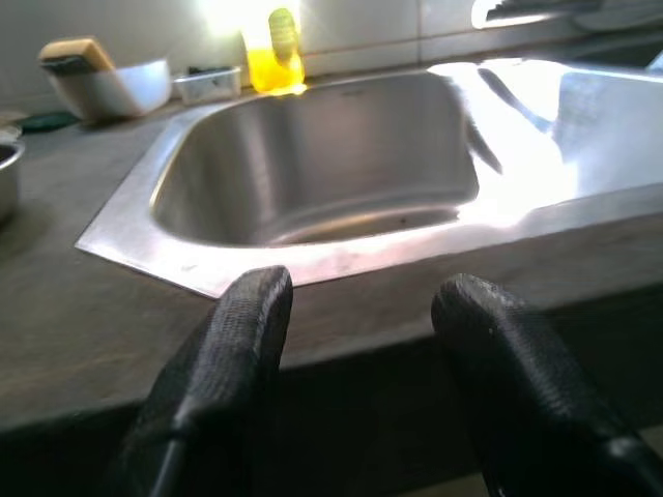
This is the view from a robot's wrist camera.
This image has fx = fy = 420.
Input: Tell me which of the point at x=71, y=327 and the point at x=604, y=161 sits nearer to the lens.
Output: The point at x=71, y=327.
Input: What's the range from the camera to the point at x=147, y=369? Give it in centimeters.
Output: About 11.6 centimetres.
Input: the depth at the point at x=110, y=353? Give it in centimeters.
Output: About 12.4 centimetres.
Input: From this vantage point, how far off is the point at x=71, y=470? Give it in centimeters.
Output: About 11.1 centimetres.
